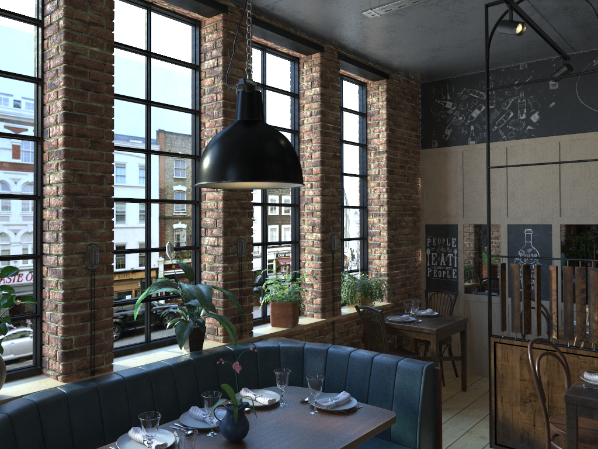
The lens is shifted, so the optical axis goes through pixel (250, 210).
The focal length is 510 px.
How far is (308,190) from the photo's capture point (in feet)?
15.4

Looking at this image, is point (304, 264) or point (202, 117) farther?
point (304, 264)

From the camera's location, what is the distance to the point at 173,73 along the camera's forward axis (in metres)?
3.76

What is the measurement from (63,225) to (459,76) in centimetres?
475

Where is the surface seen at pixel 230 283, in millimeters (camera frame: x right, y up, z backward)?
(-138, -524, -3748)

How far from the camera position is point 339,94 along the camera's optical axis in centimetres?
483

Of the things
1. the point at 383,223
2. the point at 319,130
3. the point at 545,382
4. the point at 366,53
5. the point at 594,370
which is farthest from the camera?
the point at 383,223

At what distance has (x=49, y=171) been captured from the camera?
2932 mm

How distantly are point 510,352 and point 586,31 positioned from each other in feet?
9.40

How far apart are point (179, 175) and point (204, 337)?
1219mm

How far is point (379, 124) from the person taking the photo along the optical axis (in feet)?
18.3

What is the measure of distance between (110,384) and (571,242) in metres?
4.52

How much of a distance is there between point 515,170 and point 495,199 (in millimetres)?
359

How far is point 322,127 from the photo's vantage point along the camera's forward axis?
462 cm

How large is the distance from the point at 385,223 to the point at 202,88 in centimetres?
265

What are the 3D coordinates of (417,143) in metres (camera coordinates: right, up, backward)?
(1.95, 0.79, -6.02)

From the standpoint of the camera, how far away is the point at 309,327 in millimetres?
4438

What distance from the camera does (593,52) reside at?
4.93m

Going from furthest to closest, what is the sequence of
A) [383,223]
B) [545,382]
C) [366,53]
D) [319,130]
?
[383,223] → [366,53] → [319,130] → [545,382]

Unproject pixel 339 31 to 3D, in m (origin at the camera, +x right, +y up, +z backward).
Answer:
(0.77, 1.55, -4.45)

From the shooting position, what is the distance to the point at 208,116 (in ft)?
12.6

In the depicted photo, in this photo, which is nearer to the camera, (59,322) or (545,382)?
(59,322)

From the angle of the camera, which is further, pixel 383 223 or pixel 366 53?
pixel 383 223
